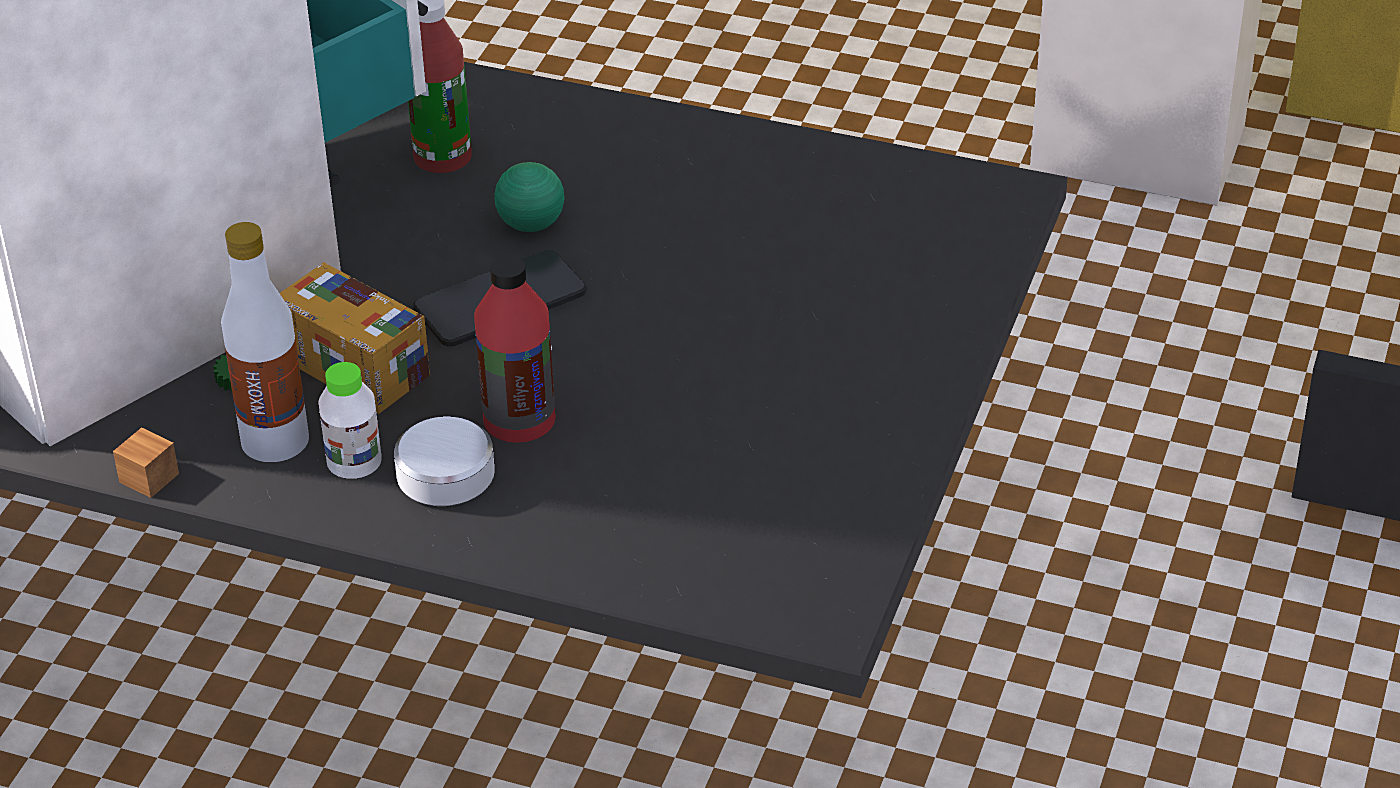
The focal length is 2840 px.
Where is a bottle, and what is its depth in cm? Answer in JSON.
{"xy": [514, 355], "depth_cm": 243.0}
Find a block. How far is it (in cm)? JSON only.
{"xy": [146, 462], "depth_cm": 243.0}
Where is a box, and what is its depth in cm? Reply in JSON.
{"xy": [357, 333], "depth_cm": 250.2}
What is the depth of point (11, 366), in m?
2.47
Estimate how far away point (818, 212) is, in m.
2.74
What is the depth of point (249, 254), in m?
2.35
